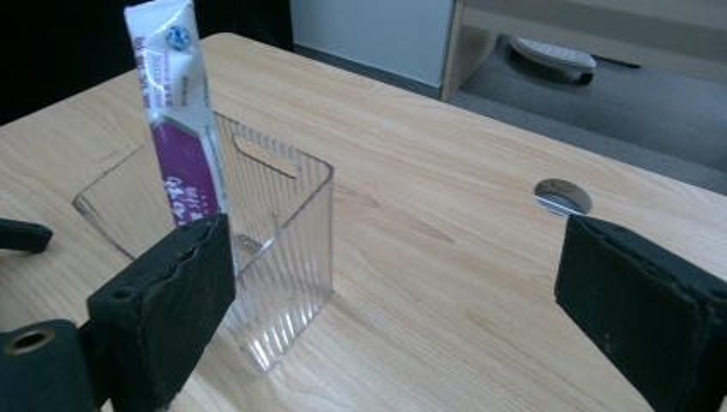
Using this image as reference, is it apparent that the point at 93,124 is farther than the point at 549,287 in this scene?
Yes

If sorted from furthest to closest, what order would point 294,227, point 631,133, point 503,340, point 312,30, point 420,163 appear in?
point 312,30, point 631,133, point 420,163, point 503,340, point 294,227

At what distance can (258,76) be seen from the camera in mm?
491

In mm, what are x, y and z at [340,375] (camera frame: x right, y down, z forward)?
(-14, 106, 233)

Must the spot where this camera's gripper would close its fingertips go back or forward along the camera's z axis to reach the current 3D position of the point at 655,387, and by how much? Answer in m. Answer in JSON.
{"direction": "back", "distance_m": 0.046}

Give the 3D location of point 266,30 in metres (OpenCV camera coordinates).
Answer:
(-0.379, -0.691, 1.461)

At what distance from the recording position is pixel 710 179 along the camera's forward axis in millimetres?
1224

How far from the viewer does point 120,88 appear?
472mm

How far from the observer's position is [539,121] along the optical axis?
1452 millimetres

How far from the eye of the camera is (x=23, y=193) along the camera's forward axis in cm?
34.4

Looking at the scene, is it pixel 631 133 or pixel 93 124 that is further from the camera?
pixel 631 133

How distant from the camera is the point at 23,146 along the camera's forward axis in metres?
0.391

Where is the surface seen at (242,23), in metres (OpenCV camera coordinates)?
(-0.454, -0.688, 1.399)

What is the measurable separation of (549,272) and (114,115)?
1.581 ft

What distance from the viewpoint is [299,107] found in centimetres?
44.1

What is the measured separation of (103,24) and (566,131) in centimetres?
172.9

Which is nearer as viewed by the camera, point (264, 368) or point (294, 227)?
point (294, 227)

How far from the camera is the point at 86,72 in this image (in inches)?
52.17

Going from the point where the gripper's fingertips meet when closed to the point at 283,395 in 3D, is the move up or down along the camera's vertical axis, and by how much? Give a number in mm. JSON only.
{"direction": "down", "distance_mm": 109}

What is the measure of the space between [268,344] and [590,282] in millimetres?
179

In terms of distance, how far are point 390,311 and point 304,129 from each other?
0.763ft

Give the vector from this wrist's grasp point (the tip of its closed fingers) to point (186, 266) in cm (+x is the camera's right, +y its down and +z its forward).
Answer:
(-4.3, 0.5, -4.1)

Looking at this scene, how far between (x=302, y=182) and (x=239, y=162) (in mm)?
52

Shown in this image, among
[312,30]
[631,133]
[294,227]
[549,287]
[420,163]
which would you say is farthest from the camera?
[312,30]

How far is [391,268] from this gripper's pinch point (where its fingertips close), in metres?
0.181

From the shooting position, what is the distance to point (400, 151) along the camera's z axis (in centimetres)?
38.4

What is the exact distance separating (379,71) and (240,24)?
574 millimetres
